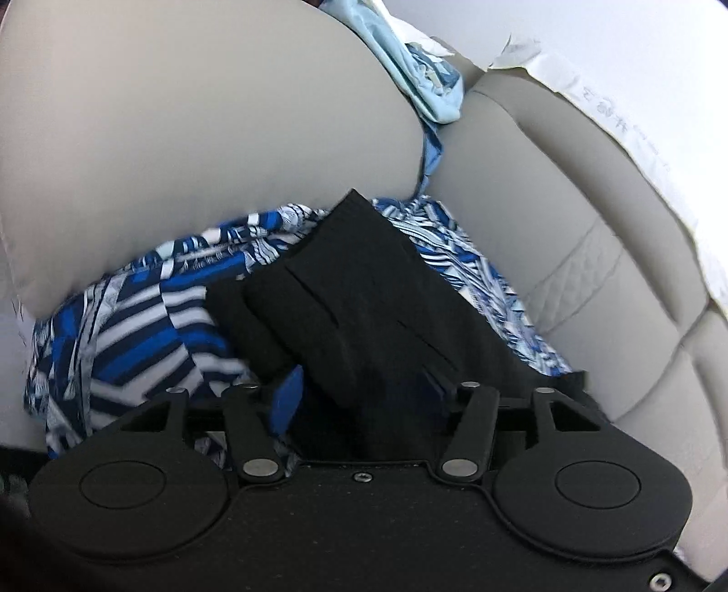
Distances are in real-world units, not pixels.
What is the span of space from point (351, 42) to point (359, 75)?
2.63 inches

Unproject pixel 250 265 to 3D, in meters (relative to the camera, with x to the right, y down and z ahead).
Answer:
(-0.076, -0.015, 0.222)

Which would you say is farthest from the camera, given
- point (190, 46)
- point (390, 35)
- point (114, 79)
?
point (390, 35)

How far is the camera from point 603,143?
457 mm

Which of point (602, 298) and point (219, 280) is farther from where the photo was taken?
point (602, 298)

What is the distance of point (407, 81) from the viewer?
43.4 cm

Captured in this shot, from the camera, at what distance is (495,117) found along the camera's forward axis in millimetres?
520

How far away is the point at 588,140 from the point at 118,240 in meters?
0.66

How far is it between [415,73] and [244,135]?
0.34 metres

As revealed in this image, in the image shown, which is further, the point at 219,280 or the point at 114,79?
the point at 219,280

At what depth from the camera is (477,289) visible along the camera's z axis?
0.43 meters

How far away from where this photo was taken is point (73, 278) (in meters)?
0.13

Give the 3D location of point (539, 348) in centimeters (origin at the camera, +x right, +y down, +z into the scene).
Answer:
(25.5, 8.8, 44.1)

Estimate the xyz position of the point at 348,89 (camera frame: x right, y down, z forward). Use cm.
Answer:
(-1.5, -20.3, 30.9)

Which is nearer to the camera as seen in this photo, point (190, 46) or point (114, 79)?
point (114, 79)

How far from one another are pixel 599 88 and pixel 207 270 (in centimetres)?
72.2

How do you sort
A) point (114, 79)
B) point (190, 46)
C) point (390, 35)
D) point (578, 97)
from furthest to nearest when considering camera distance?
1. point (578, 97)
2. point (390, 35)
3. point (190, 46)
4. point (114, 79)

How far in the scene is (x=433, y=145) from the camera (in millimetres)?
524

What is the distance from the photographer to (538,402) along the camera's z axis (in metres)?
0.08

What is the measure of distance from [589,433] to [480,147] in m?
0.56

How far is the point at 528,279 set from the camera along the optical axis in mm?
519

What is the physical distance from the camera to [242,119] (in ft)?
0.65

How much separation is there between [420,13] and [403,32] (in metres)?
0.41
